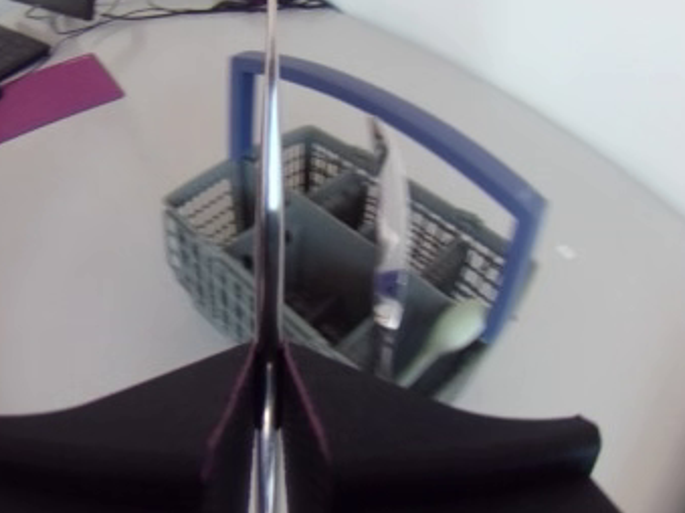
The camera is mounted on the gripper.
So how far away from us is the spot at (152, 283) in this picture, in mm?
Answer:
Maybe 394 millimetres.
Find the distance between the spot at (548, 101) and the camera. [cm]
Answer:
It's about 69.1 centimetres away.
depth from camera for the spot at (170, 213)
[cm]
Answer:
29.7 centimetres.
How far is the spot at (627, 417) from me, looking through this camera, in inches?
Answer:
13.5 inches or so.
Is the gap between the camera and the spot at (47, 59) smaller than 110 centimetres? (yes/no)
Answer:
yes
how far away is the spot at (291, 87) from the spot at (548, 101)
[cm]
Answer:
approx 42.9 centimetres
